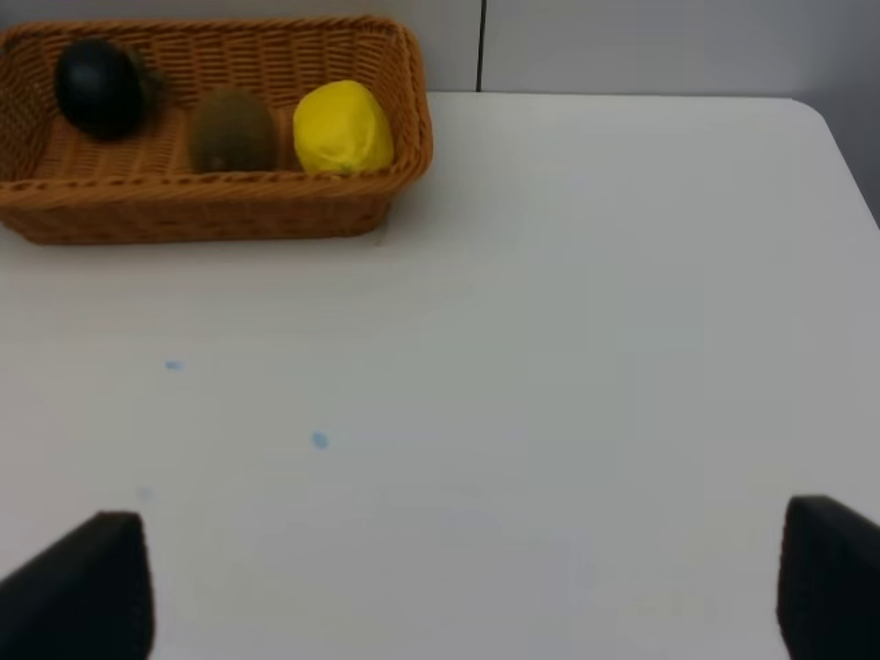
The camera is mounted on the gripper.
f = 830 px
Tell me: right or left, which way does the orange basket seen at x=72, y=189 have to move to be centred across the width of the photo?
=> right
Which direction, right or left, gets the orange basket seen at x=72, y=189 over to the lemon?
=> right
Where the dark fruit seen at x=99, y=81 currently is, that's where the lemon seen at x=340, y=123 should go; what's the move in the camera's left/right, up/down and forward/back directions? Give it in inches. Positive means right and down and forward.
=> (-6.4, -1.5, 1.7)
With the gripper fingers opening to 4 inches, is the lemon narrow enough to fit between them? (yes/no)
=> yes
In the photo, compared with the dark fruit seen at x=99, y=81, is the orange basket seen at x=72, y=189 down or up?
=> down
